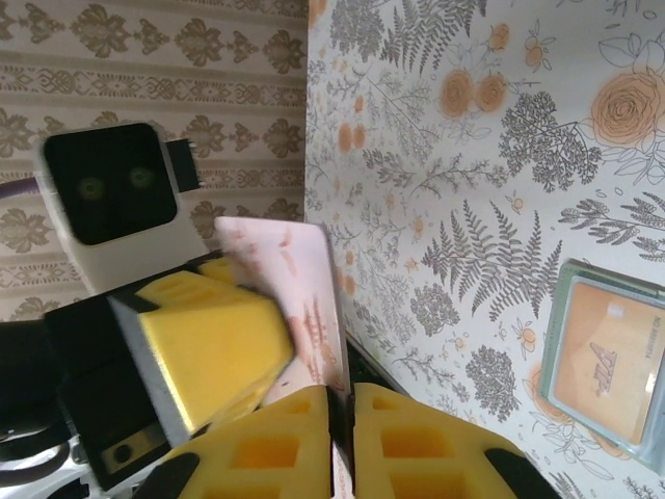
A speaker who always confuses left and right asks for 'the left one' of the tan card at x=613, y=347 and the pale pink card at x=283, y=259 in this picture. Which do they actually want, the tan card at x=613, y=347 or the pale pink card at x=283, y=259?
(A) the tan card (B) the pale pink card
(A) the tan card
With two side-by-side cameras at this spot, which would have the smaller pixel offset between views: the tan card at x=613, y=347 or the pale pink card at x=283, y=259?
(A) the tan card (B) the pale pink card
(A) the tan card
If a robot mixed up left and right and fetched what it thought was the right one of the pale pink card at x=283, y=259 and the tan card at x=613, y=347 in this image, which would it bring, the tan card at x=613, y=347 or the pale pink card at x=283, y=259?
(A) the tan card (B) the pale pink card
(B) the pale pink card
